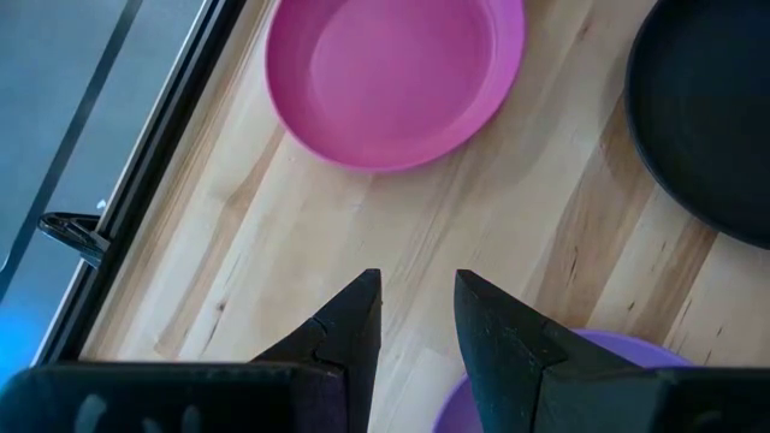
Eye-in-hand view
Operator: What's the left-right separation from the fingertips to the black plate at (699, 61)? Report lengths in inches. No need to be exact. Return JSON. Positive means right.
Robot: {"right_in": 8}
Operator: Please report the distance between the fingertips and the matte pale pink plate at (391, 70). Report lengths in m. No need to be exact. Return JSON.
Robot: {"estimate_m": 0.24}
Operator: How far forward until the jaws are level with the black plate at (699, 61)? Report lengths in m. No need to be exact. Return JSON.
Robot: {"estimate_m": 0.17}
